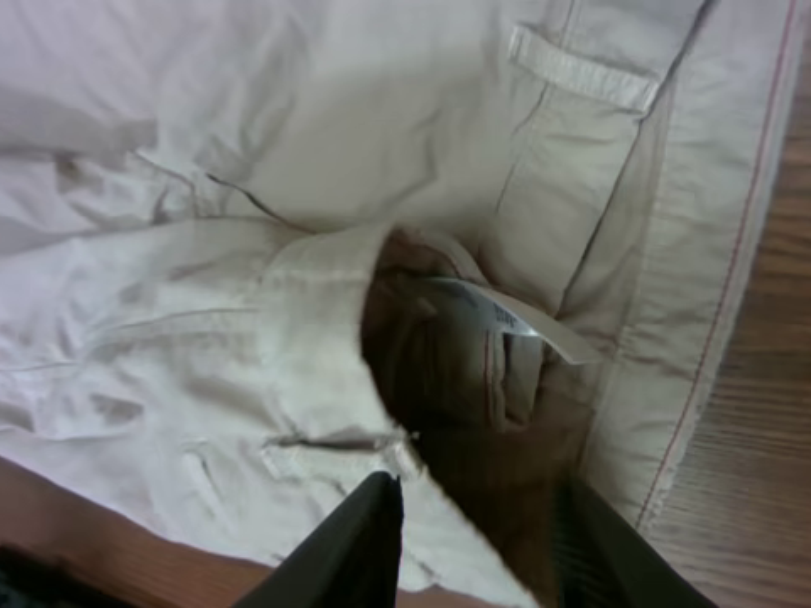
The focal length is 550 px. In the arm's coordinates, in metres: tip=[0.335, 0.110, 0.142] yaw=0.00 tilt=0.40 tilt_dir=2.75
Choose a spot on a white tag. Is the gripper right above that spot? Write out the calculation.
White tag: at (499, 311)
Where the gripper would land: (604, 294)
Gap right in the picture ≈ -0.035 m
Gap up in the picture ≈ -0.001 m
Picture right, in the arm's axes = (cos(yaw), sin(yaw)) = (cos(0.00), sin(0.00)) = (1.000, 0.000)
Picture up, in the arm's axes = (-sin(yaw), cos(yaw)) = (0.000, 1.000)
Move = gap right × picture right + gap up × picture up = -0.035 × (1.000, 0.000) + (-0.001) × (0.000, 1.000) = (-0.035, -0.001) m
Goal = tip + move = (0.335, 0.110) + (-0.035, -0.001) = (0.300, 0.109) m
Distance to move = √((-0.035)² + (-0.001)²) = 0.035 m
Lined up (within 0.02 m)? 0.035 ≥ 0.02, so no
